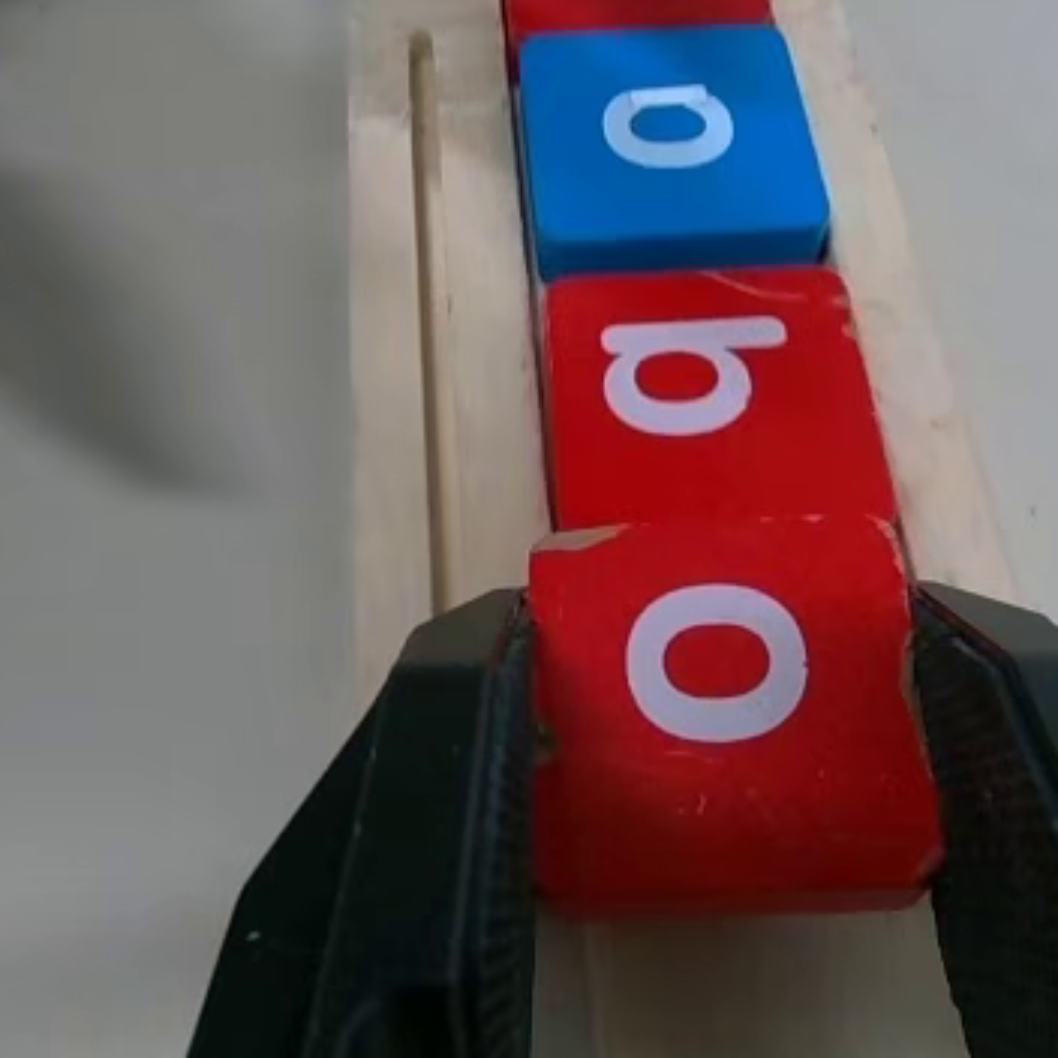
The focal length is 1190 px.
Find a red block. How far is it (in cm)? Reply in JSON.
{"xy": [731, 737], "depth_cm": 8.6}
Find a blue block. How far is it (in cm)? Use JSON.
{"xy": [665, 136], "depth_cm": 12.4}
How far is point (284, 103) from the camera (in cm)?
14.1
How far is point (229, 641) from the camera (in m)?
0.108
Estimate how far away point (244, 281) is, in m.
0.128
